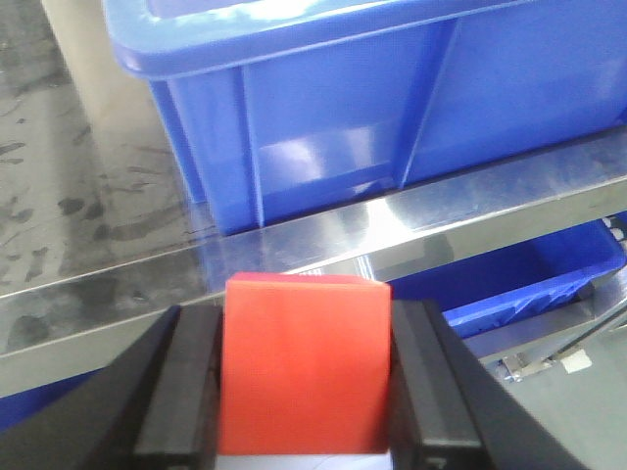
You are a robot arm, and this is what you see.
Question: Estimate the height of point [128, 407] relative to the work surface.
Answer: 19.3cm

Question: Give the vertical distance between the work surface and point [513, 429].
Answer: 19.1cm

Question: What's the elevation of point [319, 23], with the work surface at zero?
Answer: 14.9cm

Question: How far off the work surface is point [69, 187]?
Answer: 0.0cm

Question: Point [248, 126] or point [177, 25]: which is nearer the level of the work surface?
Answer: point [248, 126]

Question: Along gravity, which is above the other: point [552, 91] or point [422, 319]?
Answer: point [422, 319]

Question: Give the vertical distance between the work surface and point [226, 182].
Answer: 5.3cm

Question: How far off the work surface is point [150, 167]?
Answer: 0.0cm

